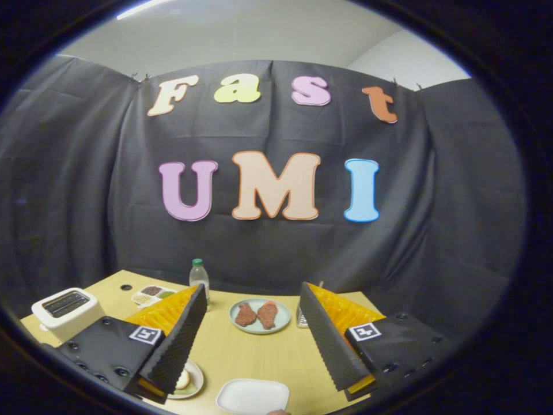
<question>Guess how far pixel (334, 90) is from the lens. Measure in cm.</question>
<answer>Roughly 72.2 centimetres.</answer>
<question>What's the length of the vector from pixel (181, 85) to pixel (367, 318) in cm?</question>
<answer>Just about 117.3 centimetres.</answer>
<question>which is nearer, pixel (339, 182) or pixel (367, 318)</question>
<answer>Pixel (367, 318) is closer.</answer>
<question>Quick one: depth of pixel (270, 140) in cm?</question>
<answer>It's 73.4 centimetres away.</answer>
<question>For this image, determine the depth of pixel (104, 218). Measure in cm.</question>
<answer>Its depth is about 67.4 centimetres.</answer>
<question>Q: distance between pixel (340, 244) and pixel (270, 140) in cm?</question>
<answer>roughly 57.9 centimetres</answer>
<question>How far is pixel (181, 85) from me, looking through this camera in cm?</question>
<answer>It's about 70.7 centimetres away.</answer>
